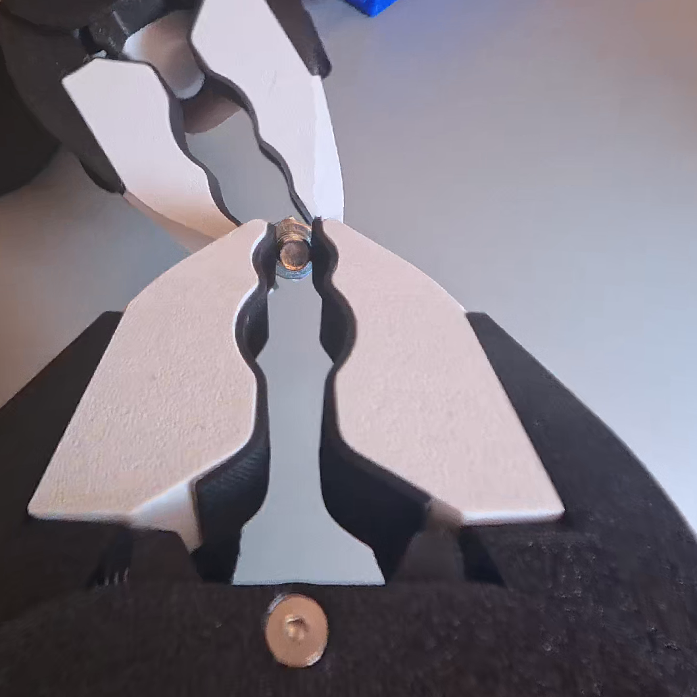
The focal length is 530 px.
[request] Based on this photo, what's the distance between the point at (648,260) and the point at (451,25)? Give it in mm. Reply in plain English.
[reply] I get 177mm.
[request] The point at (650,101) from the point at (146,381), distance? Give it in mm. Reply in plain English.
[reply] Close to 330mm.
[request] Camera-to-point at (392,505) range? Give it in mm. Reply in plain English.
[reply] I'd estimate 72mm.
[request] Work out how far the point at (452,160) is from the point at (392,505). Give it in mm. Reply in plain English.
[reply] Somewhere around 245mm.
